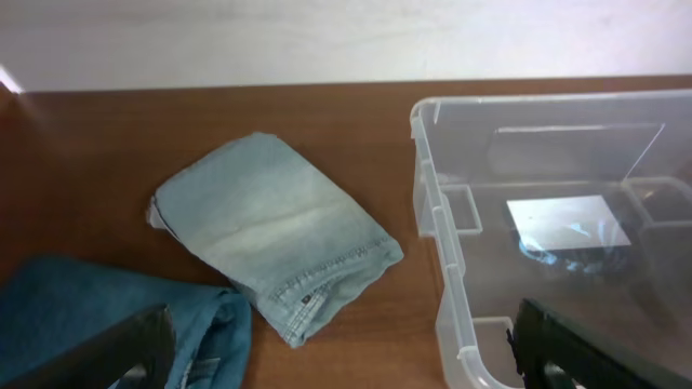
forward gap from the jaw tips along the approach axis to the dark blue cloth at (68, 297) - 6.9 inches
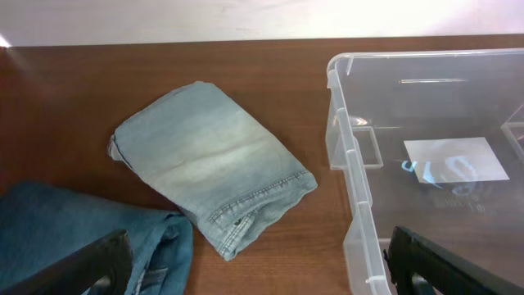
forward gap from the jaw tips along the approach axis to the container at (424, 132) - 12.3 inches
